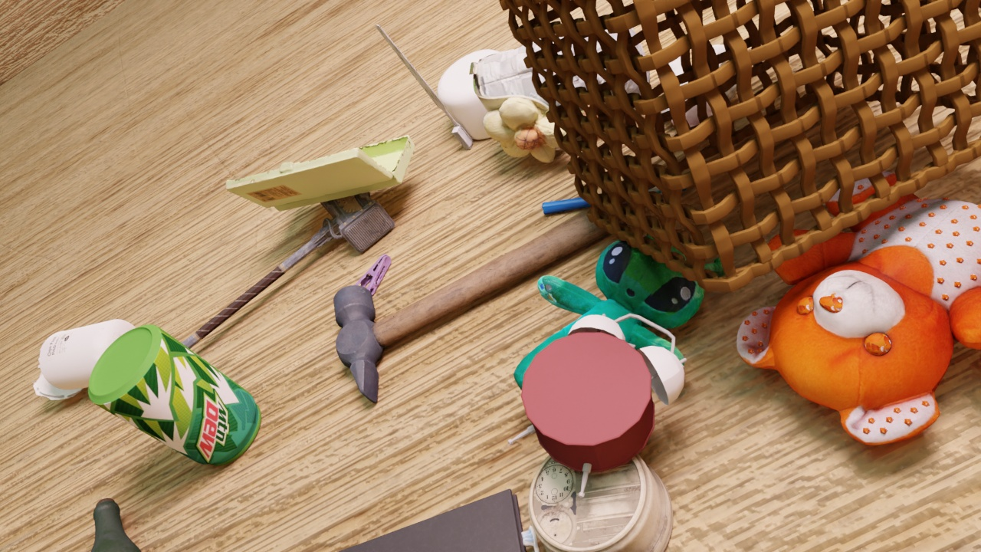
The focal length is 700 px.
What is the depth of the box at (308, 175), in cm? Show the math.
Opposite edges: (228, 191), (413, 148)
Real size ≈ 21.6 cm
Size in pixels = √((413 − 228)² + (191 − 148)²) = 190 px
Depth = focal length × real size ÷ size in pixels = 700 × 21.6 ÷ 190 = 79.6 cm
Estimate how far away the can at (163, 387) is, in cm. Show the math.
Opposite edges: (104, 351), (254, 439)
Real size ≈ 16.6 cm
Size in pixels = √((254 − 104)² + (439 − 351)²) = 174 px
Depth = focal length × real size ÷ size in pixels = 700 × 16.6 ÷ 174 = 66.8 cm
